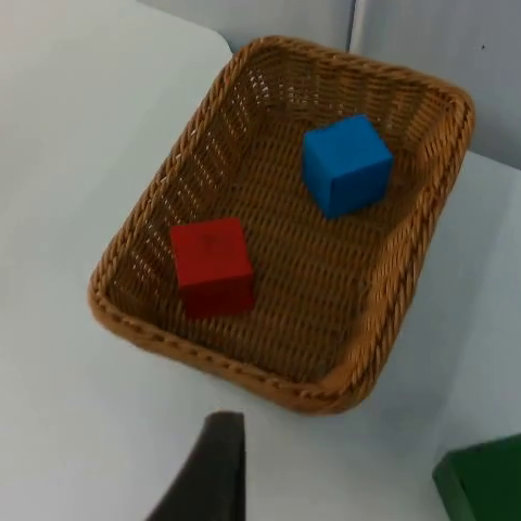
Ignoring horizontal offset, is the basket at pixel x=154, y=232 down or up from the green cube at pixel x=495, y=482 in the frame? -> Up
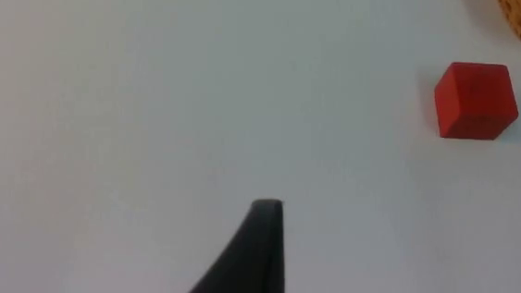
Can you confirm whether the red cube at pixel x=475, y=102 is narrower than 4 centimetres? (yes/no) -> No
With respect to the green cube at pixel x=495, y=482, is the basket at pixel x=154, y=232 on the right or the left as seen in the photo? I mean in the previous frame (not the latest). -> Left
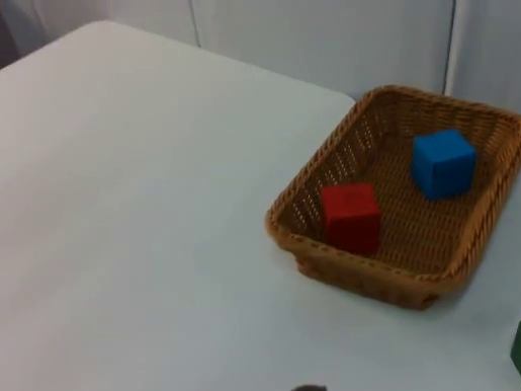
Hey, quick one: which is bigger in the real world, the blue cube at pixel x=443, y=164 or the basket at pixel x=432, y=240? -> The basket
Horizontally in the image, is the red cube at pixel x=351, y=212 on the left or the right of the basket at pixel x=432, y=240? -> Left
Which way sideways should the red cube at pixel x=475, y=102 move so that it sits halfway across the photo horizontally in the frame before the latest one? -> Left
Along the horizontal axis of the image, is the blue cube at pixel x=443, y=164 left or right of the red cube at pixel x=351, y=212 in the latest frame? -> Right
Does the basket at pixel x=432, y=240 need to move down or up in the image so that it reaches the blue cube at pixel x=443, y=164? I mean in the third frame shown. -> Up
